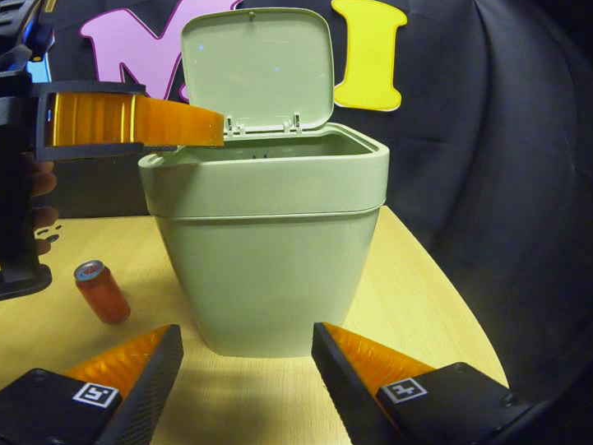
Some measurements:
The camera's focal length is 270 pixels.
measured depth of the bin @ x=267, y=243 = 4.5 in
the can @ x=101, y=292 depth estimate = 7.0 in
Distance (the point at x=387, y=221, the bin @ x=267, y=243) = 12.1 in
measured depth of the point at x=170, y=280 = 10.7 in
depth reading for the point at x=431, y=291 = 9.9 in
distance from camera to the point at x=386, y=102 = 11.5 in
